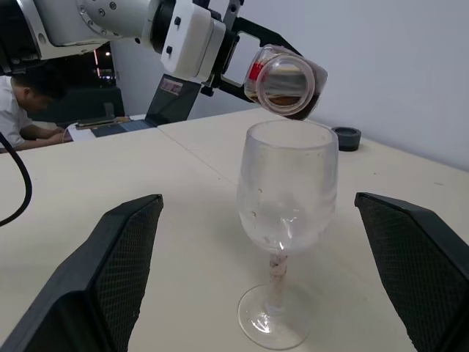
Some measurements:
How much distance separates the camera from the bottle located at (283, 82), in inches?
It's roughly 8.0 inches from the lens.

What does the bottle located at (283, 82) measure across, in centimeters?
I'd put it at 5.5 centimeters.

